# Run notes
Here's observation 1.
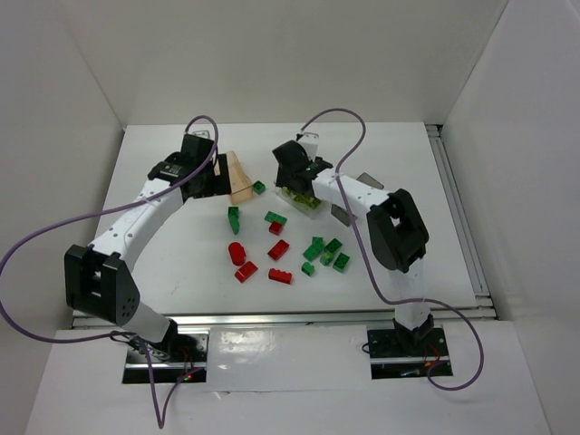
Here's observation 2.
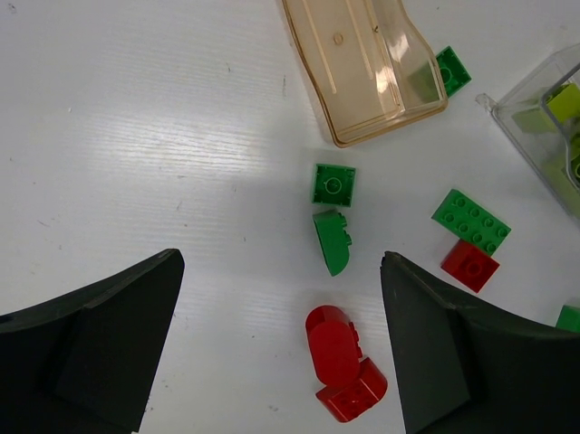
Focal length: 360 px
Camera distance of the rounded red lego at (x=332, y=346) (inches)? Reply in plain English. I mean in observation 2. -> From the look of it, the rounded red lego at (x=332, y=346) is 11.6 inches from the camera.
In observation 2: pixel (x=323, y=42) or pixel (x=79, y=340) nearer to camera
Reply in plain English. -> Comparing pixel (x=323, y=42) with pixel (x=79, y=340), the nearer to the camera is pixel (x=79, y=340).
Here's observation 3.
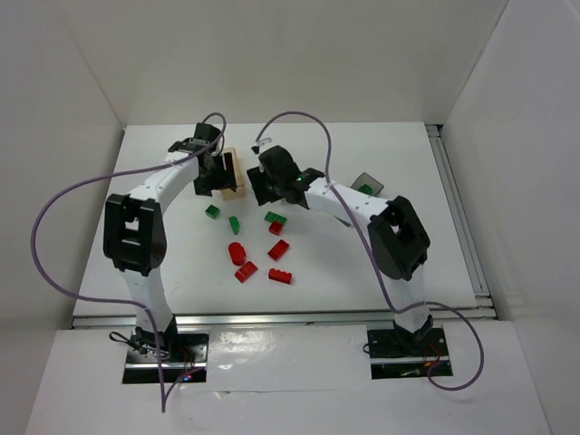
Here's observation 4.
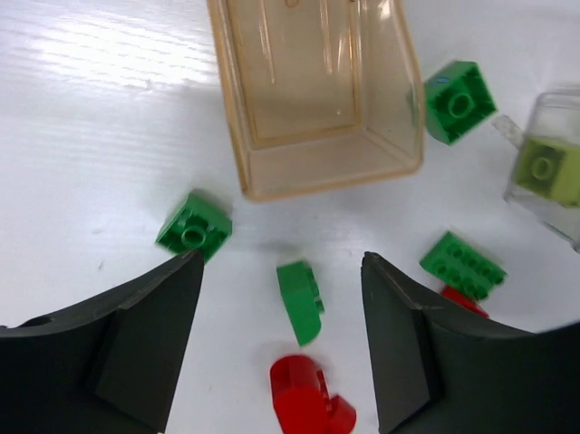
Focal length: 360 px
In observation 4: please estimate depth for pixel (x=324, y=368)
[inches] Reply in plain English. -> From the look of it, pixel (x=324, y=368) is 11.6 inches from the camera.
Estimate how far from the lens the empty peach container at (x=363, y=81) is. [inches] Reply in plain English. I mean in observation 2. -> The z-distance from the camera to the empty peach container at (x=363, y=81) is 11.4 inches.
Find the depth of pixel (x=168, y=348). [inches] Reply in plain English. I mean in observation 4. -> Pixel (x=168, y=348) appears at a camera distance of 4.5 inches.
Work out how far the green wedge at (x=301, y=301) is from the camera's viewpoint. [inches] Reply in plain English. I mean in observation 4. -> Looking through the camera, the green wedge at (x=301, y=301) is about 8.7 inches away.
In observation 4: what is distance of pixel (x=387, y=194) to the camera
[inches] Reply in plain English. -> From where the picture was taken, pixel (x=387, y=194) is about 9.1 inches away.
